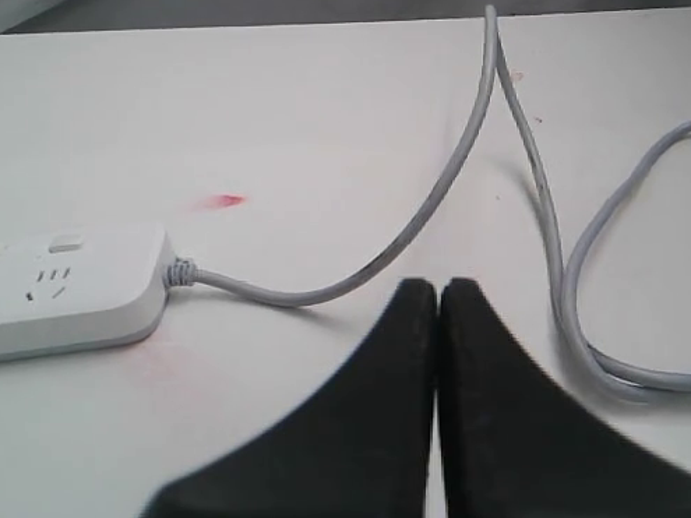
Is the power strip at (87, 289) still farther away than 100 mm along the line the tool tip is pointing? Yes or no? yes
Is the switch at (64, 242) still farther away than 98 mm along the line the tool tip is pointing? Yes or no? yes
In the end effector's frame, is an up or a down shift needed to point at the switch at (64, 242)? down
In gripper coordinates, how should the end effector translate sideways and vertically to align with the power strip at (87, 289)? left by 0.167 m / down by 0.100 m
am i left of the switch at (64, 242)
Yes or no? no
